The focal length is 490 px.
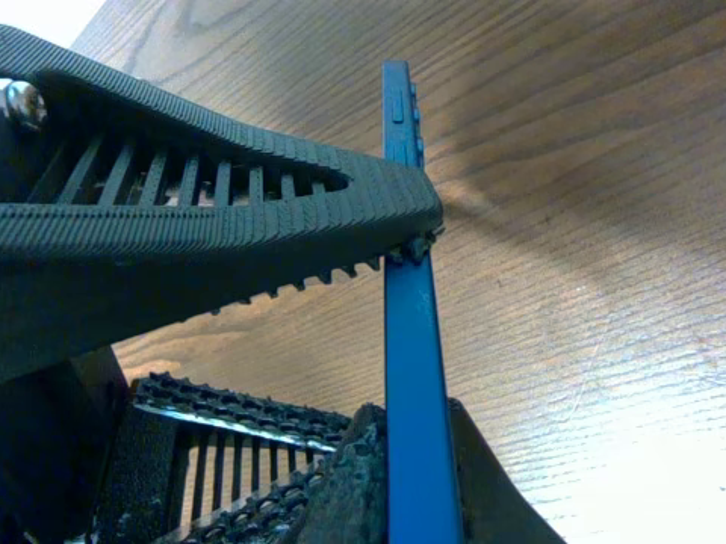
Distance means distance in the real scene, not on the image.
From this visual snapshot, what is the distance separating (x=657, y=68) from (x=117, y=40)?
1.468 feet

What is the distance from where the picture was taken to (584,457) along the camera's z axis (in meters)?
0.212

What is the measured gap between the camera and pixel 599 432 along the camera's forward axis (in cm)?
20.9

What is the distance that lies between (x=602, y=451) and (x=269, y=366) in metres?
0.204

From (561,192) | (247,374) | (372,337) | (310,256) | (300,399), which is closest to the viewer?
(310,256)

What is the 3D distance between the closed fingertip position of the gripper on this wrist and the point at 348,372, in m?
0.196

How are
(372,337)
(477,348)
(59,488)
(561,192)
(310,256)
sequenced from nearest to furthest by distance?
(310,256) → (59,488) → (561,192) → (477,348) → (372,337)

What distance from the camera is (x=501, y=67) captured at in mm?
242

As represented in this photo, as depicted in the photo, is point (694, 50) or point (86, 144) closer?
point (86, 144)

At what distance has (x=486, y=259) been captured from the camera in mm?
243

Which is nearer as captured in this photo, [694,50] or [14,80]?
[14,80]

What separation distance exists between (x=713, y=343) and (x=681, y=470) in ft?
0.176

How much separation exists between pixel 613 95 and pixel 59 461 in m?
0.237

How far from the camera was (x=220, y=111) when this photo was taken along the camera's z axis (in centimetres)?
36.8

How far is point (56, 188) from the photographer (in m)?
0.072

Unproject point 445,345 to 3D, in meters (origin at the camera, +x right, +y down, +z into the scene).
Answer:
(0.043, 0.038, 0.254)

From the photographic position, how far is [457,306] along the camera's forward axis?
252 mm

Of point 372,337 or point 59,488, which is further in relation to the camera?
point 372,337

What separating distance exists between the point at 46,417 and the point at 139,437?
0.029 meters

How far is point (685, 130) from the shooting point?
0.194m

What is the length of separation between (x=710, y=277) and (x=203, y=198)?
7.79 inches

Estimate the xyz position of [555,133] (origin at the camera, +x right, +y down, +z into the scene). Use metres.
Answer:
(0.091, -0.065, 0.225)

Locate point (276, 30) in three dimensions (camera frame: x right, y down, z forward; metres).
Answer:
(-0.059, -0.165, 0.337)

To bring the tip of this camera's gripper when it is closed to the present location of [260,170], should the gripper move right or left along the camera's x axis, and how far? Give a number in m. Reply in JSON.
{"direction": "left", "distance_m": 0.023}

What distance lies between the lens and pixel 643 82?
204 millimetres

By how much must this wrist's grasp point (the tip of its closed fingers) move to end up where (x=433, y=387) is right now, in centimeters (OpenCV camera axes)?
(0.3, -1.8, -2.6)

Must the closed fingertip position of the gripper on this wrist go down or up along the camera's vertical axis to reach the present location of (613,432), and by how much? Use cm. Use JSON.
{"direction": "down", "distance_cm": 3.6}
